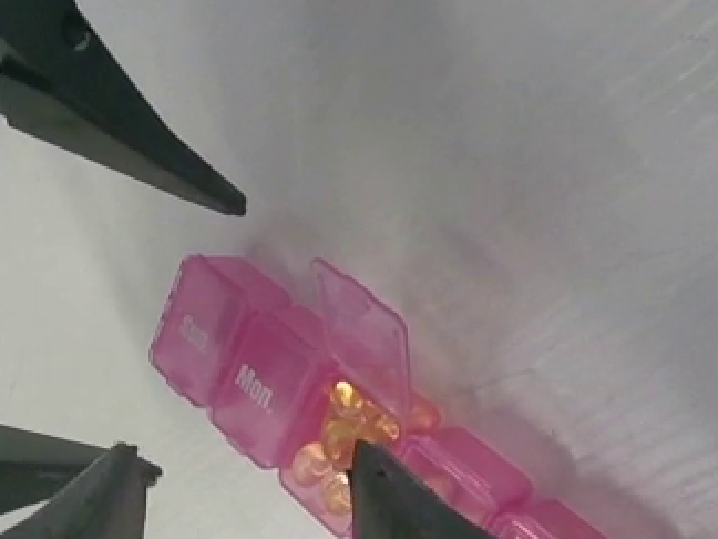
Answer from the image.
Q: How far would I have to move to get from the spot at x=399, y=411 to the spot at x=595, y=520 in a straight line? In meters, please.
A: 0.050 m
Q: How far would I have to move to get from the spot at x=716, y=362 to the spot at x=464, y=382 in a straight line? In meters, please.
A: 0.059 m
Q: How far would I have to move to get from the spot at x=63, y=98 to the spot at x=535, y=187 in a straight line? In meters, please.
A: 0.107 m
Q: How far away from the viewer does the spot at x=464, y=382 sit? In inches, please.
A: 8.6 in
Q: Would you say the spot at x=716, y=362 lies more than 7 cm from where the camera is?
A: Yes
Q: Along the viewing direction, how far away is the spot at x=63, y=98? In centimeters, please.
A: 17.7 cm
